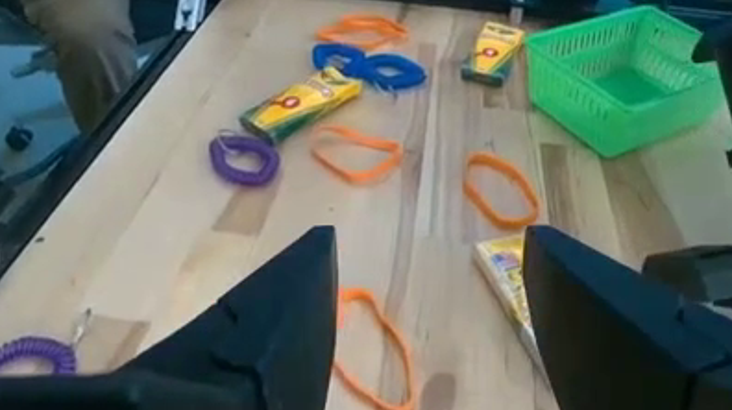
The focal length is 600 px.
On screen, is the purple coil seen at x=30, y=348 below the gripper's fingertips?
Yes
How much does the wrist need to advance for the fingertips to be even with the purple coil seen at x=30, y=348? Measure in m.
0.146 meters
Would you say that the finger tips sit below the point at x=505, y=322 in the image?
No
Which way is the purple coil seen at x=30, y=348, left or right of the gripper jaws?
Left
